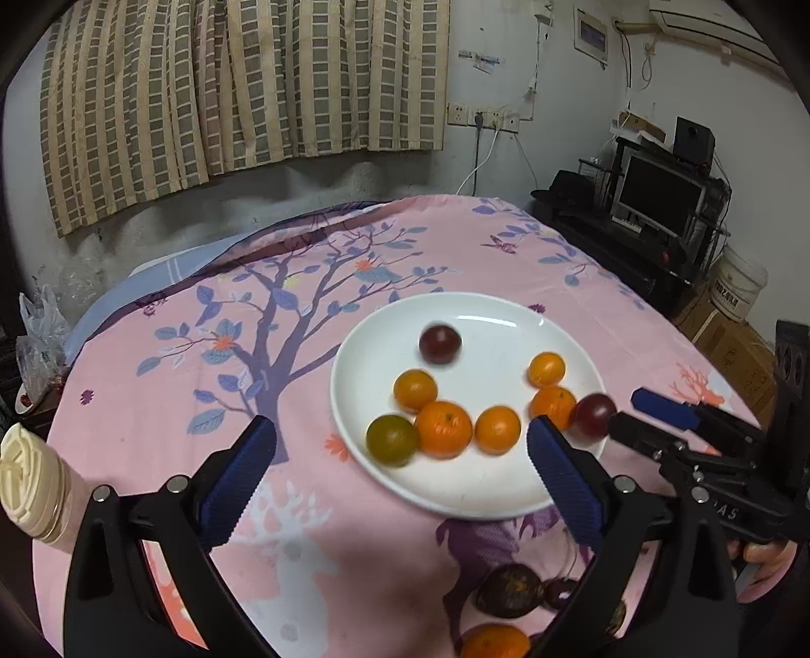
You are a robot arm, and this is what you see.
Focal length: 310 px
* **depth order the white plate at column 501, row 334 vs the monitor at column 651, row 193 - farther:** the monitor
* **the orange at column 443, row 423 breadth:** 40 mm
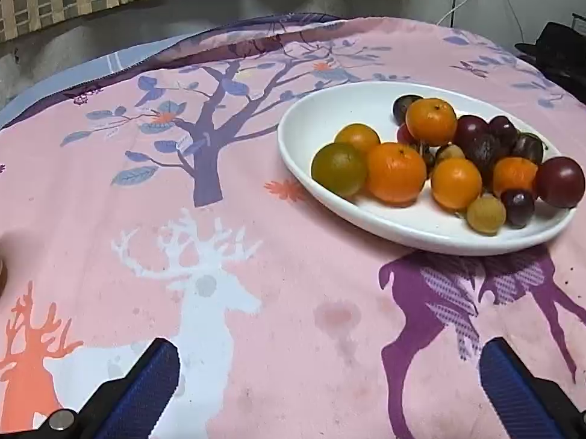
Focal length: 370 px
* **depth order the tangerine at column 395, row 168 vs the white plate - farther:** the white plate
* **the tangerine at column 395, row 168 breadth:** 42 mm
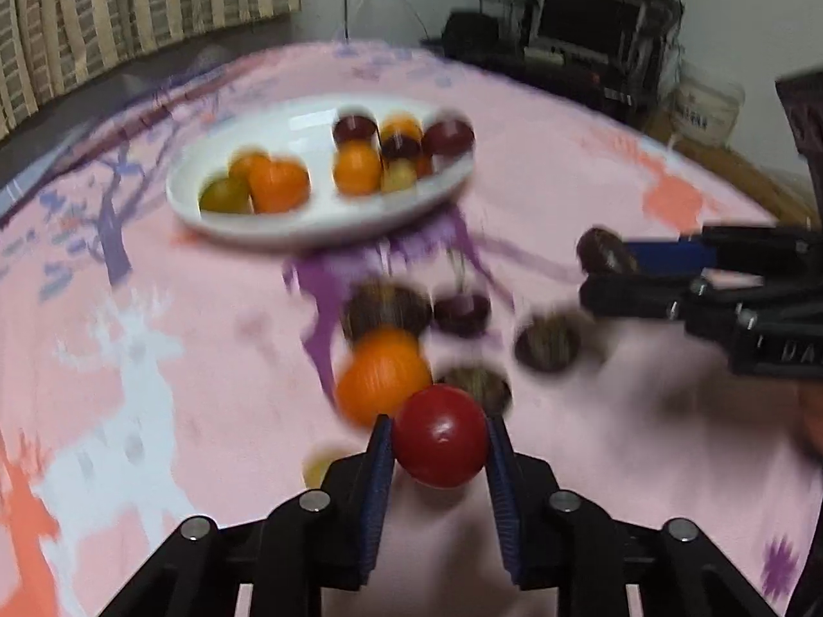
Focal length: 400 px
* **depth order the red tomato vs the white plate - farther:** the white plate
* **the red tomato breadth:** 29 mm
